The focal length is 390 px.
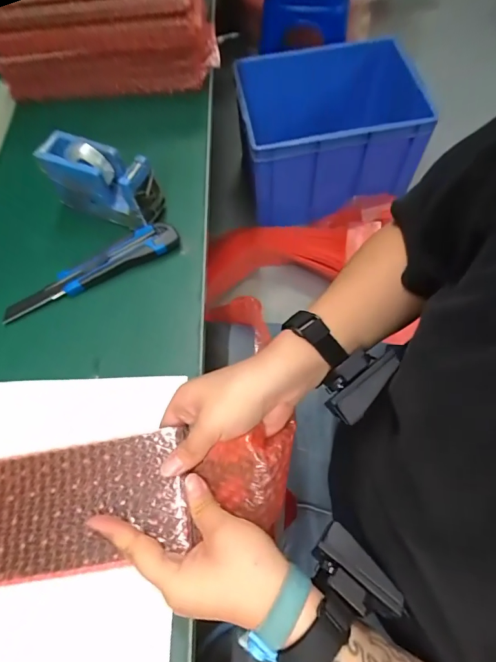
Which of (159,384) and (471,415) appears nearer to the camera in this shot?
(471,415)

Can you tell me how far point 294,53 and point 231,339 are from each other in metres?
1.24

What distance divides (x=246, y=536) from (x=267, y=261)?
3.344 ft

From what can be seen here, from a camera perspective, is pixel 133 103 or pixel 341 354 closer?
pixel 341 354

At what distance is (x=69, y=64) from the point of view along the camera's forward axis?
55.1cm

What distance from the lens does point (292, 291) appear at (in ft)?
4.03

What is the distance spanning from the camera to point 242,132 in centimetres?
132.9

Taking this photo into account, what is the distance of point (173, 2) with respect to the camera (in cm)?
50.1

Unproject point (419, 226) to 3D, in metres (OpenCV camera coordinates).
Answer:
(0.146, -0.089, 0.330)

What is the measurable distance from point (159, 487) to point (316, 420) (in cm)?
22.9

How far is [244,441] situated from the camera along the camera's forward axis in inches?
12.00

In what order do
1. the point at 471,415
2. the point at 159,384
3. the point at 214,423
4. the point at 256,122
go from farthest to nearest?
the point at 256,122, the point at 159,384, the point at 214,423, the point at 471,415

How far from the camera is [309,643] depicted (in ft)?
0.85

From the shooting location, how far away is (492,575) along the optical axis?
191 millimetres

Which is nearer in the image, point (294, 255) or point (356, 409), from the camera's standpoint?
point (356, 409)

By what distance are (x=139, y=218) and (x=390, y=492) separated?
0.38m

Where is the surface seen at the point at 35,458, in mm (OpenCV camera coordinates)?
(-186, 111, 338)

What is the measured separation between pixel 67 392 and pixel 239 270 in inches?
35.10

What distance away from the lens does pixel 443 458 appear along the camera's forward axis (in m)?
0.22

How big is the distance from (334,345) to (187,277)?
0.779 feet

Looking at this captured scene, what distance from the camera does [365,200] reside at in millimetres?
1225

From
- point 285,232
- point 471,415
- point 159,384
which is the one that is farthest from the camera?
point 285,232

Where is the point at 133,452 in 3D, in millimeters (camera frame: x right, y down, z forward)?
(-98, 103, 329)
